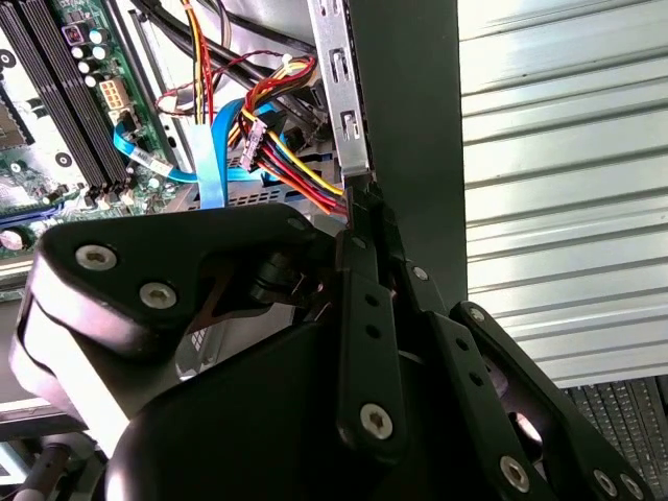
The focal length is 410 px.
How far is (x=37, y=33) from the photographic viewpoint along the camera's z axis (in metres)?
0.268

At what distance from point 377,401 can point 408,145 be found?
11.5cm

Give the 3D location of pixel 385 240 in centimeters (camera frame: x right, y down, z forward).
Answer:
(1.8, -0.3, 13.8)

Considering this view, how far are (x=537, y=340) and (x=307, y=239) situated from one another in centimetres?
43.1

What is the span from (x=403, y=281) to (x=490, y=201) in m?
0.280

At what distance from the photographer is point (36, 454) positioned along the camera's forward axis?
51.3cm

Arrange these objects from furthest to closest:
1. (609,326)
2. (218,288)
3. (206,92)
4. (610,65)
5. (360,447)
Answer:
(609,326)
(610,65)
(206,92)
(218,288)
(360,447)

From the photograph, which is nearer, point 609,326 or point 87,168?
point 87,168

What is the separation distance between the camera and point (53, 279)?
2.58 inches

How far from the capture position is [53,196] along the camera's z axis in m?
0.333

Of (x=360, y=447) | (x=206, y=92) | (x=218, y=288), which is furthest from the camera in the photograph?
(x=206, y=92)

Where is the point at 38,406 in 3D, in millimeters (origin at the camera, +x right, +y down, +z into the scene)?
(-179, 96, 248)

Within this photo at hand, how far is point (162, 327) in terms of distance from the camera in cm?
6.7

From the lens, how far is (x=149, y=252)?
78mm

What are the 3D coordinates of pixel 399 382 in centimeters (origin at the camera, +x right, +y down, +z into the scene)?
(1.2, 2.4, 7.5)

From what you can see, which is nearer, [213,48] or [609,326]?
[213,48]

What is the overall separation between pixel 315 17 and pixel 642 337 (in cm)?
50.5

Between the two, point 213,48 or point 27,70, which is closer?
point 213,48

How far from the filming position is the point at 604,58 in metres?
0.304

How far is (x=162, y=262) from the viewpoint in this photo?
0.078 m

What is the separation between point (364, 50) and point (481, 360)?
0.108 meters

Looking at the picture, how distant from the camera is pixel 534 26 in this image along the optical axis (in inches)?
11.48

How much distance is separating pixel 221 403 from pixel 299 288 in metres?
0.053
